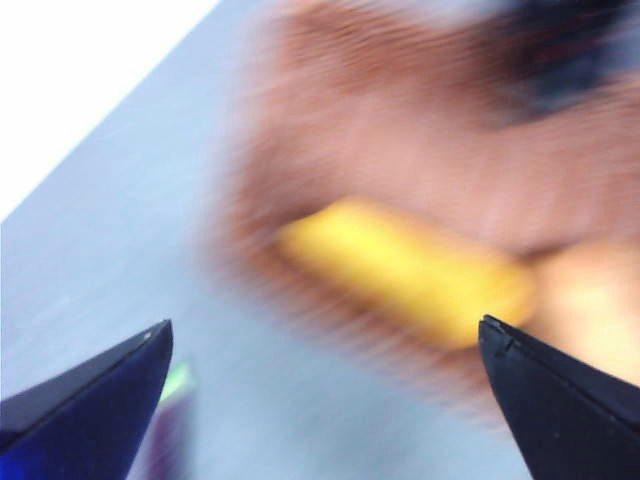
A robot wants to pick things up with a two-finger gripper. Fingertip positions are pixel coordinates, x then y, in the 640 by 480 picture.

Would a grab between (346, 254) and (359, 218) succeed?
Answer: No

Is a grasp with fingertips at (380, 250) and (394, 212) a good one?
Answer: Yes

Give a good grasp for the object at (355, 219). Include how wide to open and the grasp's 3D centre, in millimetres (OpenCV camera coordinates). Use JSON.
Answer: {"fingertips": [[382, 252], [401, 213]], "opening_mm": 32, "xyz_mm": [47, -6, 332]}

